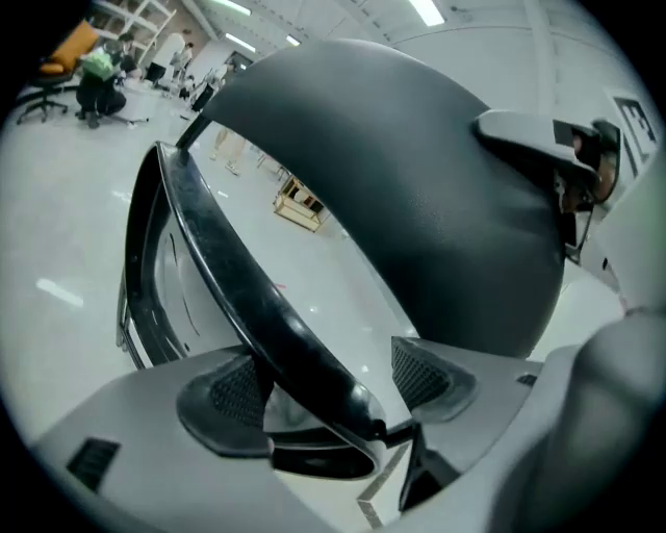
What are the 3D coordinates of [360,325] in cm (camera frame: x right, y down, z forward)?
(25.2, 62.3, 153.3)

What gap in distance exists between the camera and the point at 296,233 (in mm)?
1830

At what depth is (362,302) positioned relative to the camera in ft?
6.20

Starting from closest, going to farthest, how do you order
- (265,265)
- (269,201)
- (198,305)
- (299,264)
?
(198,305)
(265,265)
(299,264)
(269,201)

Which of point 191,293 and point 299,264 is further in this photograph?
point 299,264

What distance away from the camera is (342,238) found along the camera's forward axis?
245.4 centimetres

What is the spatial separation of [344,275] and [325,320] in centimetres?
89.8

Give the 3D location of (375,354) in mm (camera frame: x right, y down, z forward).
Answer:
(379, 873, 1377)

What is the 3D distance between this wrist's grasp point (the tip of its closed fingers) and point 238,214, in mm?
1536

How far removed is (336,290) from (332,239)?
1146mm

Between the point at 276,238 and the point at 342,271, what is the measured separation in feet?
3.20

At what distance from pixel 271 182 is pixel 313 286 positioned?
2085mm

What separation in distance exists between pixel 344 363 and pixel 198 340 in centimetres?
94.9

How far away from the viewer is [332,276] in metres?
1.78

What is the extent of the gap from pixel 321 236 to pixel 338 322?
138.8cm

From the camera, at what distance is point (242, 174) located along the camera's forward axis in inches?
73.28

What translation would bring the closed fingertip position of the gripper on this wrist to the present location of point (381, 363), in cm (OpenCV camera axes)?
(43.0, 90.8, 122.9)

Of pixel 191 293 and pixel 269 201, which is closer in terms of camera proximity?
pixel 191 293

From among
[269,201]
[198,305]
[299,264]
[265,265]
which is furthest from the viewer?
[269,201]

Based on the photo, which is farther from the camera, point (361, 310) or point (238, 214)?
point (361, 310)

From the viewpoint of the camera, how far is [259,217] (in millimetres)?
1486

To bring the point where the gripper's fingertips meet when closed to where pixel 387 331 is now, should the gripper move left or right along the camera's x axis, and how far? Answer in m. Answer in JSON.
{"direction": "right", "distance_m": 0.593}

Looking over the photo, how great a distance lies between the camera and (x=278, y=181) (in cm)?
272.3

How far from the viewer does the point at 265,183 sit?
2208 mm

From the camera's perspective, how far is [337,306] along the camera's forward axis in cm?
147.2

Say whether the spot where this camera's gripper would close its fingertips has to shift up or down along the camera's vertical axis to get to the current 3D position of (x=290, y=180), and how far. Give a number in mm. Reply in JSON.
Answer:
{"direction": "up", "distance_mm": 1082}

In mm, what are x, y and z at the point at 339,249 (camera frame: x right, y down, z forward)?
(60, -232, 2415)
